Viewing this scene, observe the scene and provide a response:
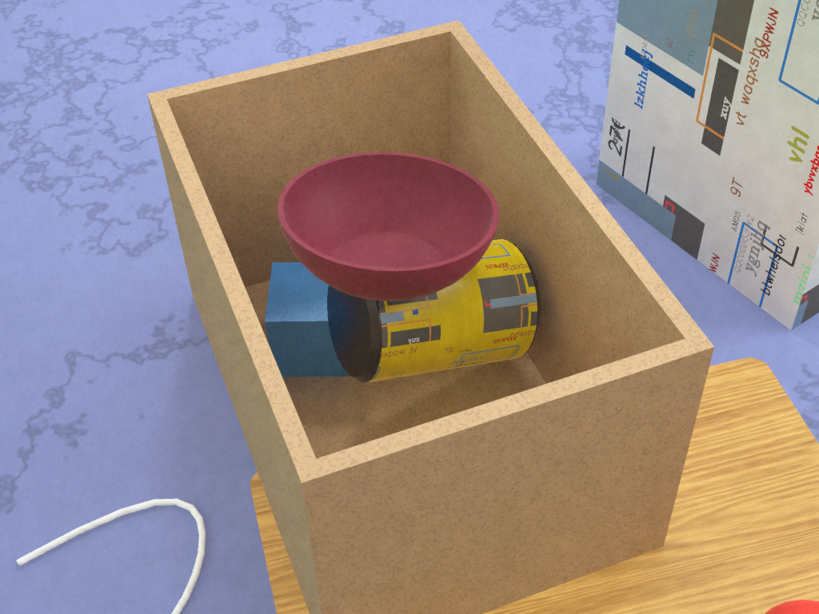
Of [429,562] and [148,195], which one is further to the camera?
[148,195]

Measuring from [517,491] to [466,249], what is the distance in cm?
14.9

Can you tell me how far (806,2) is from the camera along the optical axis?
24.89 inches

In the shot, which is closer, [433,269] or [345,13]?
[433,269]

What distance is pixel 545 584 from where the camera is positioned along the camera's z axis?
62.9 cm

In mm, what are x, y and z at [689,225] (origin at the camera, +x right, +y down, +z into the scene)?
(196, -57, 802)

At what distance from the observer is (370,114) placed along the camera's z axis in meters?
0.737

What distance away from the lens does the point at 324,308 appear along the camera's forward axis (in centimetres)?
71.0

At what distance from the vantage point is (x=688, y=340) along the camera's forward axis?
20.94 inches

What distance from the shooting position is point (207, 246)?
1.917 feet

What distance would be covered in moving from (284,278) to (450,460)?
10.01 inches

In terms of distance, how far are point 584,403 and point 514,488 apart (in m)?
0.059

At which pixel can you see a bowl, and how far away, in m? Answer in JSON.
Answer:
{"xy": [387, 224], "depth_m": 0.666}

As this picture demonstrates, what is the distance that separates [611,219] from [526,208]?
94mm

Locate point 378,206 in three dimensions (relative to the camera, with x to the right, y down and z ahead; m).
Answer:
(-0.018, -0.059, 0.668)

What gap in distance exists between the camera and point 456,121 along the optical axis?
754mm

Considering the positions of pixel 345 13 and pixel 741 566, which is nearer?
pixel 741 566

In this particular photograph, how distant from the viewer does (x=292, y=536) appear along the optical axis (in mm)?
594
